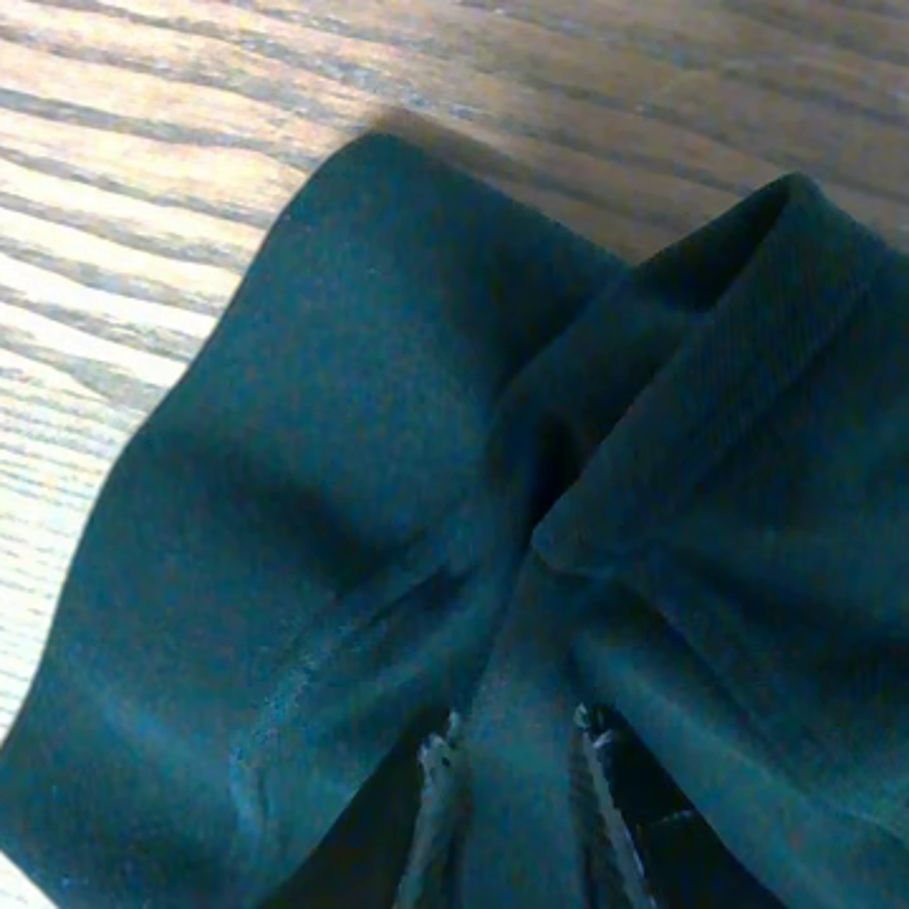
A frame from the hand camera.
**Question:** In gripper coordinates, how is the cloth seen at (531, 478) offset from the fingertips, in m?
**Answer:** right by 0.003 m, up by 0.003 m, forward by 0.060 m

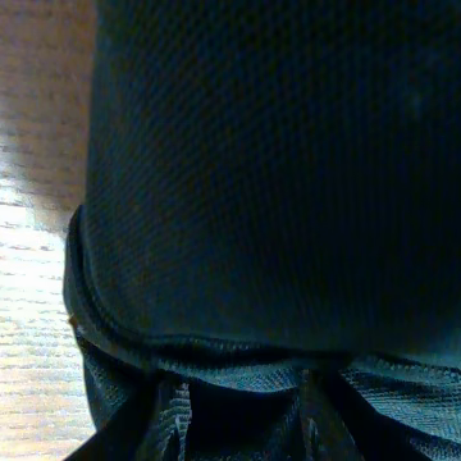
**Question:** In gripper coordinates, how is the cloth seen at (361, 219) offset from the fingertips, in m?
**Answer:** right by 0.021 m, up by 0.043 m, back by 0.006 m

